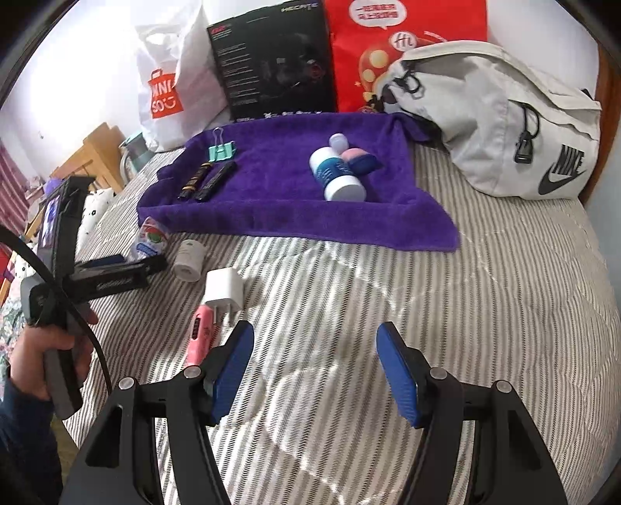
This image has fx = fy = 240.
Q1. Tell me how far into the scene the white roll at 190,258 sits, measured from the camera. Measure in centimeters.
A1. ~19.7 centimeters

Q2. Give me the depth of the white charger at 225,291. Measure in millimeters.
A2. ~171 millimeters

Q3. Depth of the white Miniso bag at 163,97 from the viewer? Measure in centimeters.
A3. ~28.7 centimeters

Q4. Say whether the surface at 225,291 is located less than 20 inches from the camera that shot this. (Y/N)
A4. Y

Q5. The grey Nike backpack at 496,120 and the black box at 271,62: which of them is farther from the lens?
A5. the black box

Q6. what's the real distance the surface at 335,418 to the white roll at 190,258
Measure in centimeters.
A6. ~17.8 centimeters

